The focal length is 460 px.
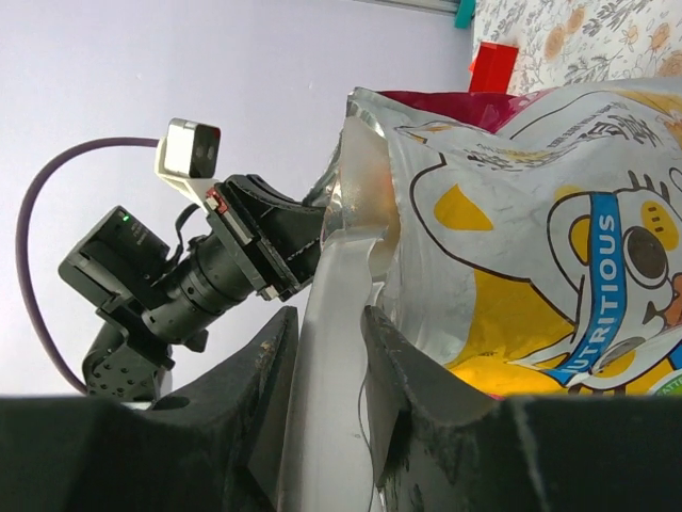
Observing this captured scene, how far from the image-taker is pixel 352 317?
145 mm

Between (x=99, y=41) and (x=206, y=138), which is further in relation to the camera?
(x=99, y=41)

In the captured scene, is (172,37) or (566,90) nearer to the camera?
(566,90)

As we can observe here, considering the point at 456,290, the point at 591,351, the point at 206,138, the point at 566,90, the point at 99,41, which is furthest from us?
the point at 99,41

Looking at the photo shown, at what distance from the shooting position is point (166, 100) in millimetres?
819

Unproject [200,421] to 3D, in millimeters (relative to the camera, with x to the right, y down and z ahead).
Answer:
(-20, 23, 64)

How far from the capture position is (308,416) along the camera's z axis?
0.402 feet

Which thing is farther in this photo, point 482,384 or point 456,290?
point 482,384

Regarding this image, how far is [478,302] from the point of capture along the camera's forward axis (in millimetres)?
163

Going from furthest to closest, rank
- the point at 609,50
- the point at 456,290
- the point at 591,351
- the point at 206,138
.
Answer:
the point at 609,50
the point at 206,138
the point at 591,351
the point at 456,290

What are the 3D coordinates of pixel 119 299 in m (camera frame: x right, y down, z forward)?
(-0.177, 0.035, 0.364)

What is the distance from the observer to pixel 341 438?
0.12 m

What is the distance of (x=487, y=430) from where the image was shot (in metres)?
0.04

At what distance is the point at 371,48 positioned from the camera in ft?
2.89

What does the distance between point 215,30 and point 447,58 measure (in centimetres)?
44.2

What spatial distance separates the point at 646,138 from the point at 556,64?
1.261ft

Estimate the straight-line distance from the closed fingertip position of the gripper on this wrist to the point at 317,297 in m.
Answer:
0.008

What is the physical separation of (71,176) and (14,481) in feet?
2.93

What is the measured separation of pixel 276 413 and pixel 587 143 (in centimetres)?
20.4

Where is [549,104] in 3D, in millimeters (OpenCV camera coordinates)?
(131, -95, 291)

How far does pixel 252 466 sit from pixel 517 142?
263 millimetres

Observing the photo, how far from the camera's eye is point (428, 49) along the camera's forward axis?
2.955 feet

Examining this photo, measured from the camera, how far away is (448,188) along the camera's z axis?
0.582 ft

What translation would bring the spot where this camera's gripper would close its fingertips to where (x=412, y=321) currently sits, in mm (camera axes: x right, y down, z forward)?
(28, 2, 8)

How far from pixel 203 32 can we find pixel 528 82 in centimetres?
57.2

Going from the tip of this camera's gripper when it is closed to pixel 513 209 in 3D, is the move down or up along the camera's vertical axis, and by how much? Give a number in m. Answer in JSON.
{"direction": "up", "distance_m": 0.038}

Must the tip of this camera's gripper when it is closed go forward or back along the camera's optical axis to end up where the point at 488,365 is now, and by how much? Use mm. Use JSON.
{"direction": "forward", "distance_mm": 28}
